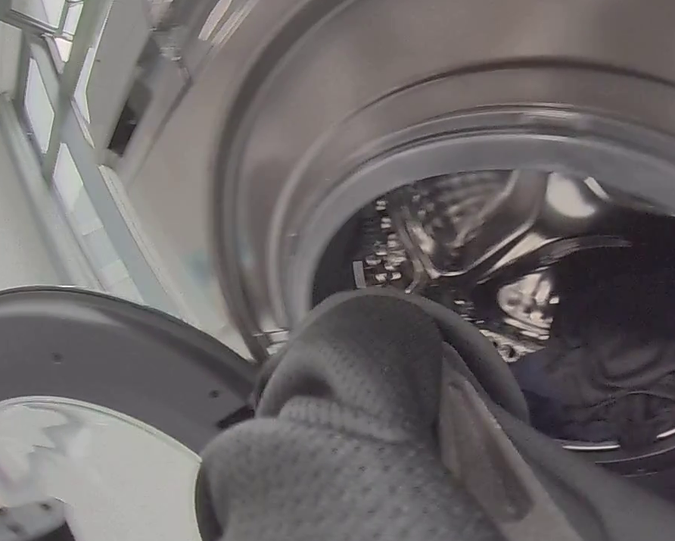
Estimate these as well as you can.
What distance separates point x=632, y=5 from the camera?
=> Roughly 3.0 in from the viewpoint.
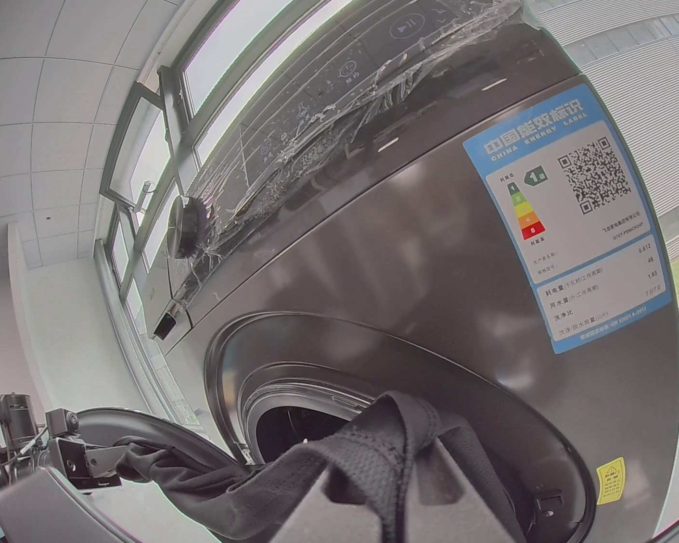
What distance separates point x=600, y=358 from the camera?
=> Roughly 2.9 in from the viewpoint.
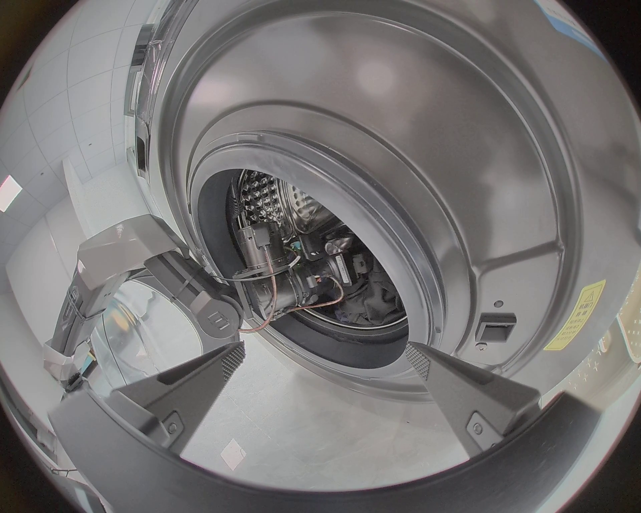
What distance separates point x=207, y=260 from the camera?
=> Roughly 10.2 in from the viewpoint.
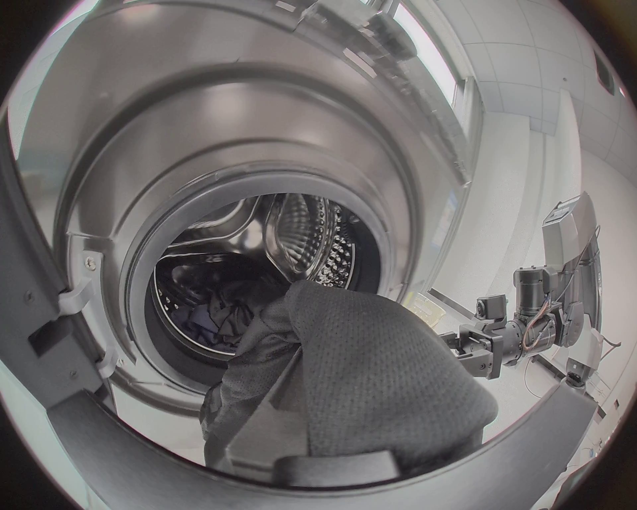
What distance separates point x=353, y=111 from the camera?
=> Roughly 4.5 in from the viewpoint.
